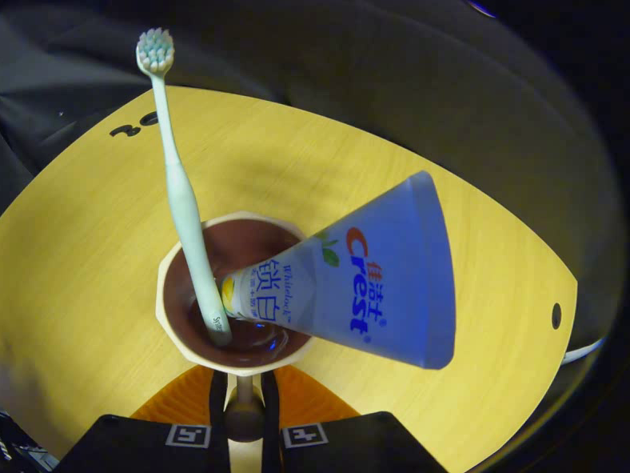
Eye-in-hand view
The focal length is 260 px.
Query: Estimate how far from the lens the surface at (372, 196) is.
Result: About 319mm.
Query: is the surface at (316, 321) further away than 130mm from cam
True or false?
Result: false
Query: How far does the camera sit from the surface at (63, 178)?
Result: Its depth is about 266mm.
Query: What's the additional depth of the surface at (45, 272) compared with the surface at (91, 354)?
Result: About 27mm.
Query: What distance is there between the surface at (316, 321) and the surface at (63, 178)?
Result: Approximately 480mm.
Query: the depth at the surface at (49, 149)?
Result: 415mm, roughly.
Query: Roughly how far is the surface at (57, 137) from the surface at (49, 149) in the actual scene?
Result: It comes to 61mm.
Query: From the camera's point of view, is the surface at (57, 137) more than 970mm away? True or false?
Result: false
